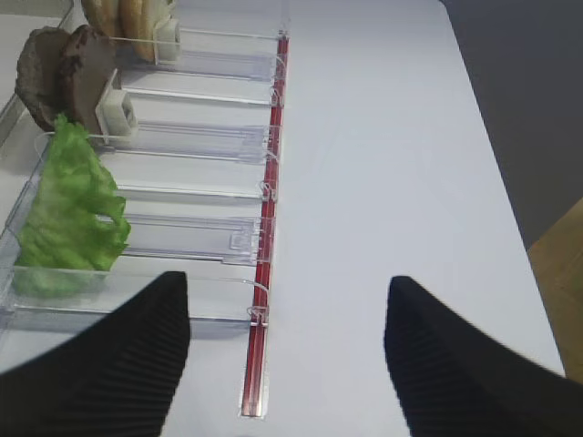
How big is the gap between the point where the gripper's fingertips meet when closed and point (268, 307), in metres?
0.19

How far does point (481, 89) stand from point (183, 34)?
45.0 centimetres

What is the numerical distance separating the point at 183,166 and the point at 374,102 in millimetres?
200

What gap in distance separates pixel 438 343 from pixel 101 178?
0.22m

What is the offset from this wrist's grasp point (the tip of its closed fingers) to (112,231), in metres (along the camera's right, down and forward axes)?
(-0.110, -0.009, 0.149)

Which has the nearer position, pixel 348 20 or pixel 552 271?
pixel 348 20

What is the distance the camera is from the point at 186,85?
0.44 meters

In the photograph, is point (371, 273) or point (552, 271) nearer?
point (371, 273)

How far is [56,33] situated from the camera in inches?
13.41

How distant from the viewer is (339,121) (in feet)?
1.39

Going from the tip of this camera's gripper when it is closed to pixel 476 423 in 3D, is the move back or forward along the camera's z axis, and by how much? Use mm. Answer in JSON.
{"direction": "back", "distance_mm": 51}

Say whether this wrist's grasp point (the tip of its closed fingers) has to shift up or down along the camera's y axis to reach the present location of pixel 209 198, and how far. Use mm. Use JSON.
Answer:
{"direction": "up", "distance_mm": 31}

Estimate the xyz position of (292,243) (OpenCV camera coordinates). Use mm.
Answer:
(-1, 30, 339)

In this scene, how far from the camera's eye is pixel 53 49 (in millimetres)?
335

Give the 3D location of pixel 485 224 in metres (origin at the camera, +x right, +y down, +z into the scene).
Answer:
(0.156, 0.016, 0.363)

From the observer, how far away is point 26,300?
293 mm

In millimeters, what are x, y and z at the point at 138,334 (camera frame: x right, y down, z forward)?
(-29, 24, 83)

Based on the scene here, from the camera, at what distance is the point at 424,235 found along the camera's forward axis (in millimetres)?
352

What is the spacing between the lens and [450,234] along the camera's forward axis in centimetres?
35.4

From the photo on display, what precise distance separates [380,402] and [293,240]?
126 mm

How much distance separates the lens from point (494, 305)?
320 millimetres

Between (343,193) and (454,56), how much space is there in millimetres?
246

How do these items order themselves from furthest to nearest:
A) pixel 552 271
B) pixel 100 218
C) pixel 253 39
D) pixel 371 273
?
pixel 552 271 → pixel 253 39 → pixel 371 273 → pixel 100 218

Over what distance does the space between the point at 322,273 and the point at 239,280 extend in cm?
6.1

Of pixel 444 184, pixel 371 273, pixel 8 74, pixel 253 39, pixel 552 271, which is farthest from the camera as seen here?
pixel 552 271

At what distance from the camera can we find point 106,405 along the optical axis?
0.220 ft
